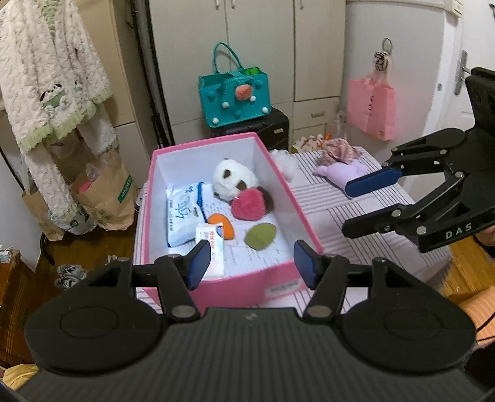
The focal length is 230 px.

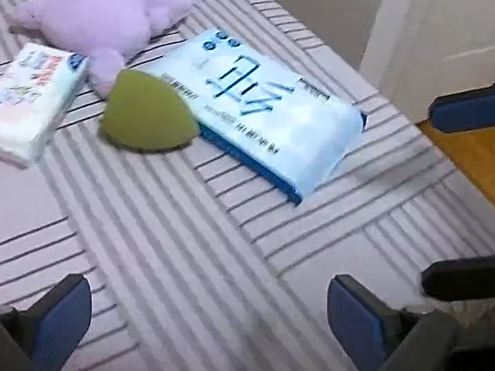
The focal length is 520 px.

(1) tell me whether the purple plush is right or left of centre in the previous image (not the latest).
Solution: right
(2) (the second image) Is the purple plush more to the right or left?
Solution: left
